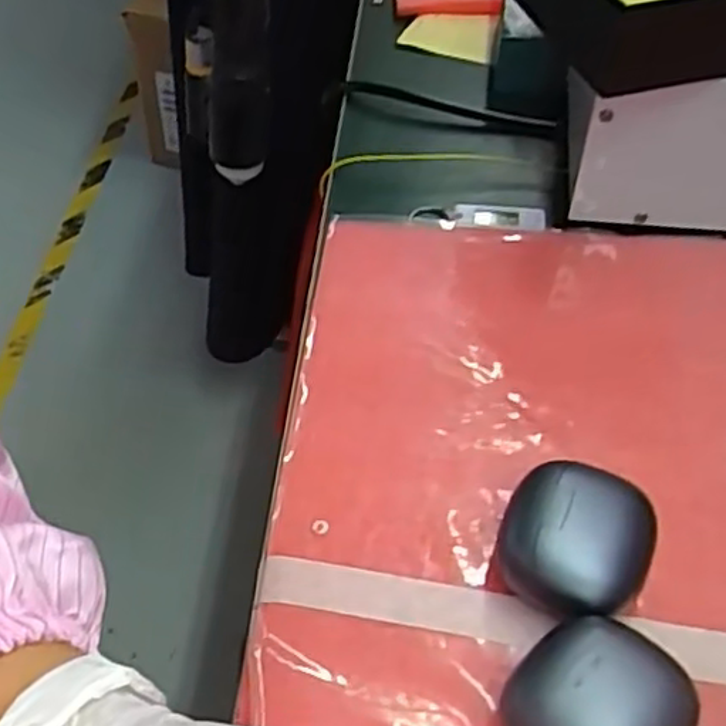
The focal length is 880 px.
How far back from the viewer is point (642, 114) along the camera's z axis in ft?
1.38

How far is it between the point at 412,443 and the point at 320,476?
0.04 m

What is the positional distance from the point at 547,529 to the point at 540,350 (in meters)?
0.13

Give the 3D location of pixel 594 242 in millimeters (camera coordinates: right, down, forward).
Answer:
(116, -61, 465)

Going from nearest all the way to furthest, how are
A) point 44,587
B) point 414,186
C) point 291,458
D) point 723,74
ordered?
point 44,587
point 291,458
point 723,74
point 414,186

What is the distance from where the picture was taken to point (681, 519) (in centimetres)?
34.4

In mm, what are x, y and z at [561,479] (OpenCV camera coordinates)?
(71, 43, 327)

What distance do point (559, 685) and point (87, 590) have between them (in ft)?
0.48

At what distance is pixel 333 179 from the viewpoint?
52.3 cm

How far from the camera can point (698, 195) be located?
0.45m

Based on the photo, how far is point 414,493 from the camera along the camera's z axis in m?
0.35

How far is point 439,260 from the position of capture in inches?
17.89

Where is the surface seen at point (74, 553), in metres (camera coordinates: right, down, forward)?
(-0.078, 0.052, 0.231)

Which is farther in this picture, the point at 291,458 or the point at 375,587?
the point at 291,458

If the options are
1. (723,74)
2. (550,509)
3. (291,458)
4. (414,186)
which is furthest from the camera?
(414,186)

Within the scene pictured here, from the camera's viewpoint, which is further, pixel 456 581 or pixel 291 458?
pixel 291 458

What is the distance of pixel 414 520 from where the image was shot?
34.4cm

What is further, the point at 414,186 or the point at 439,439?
the point at 414,186

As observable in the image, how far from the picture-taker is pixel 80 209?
178.7 cm

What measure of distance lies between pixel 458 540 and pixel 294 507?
65mm

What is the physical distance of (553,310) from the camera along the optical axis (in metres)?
0.44

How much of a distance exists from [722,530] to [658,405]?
0.07m

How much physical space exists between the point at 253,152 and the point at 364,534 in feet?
0.93
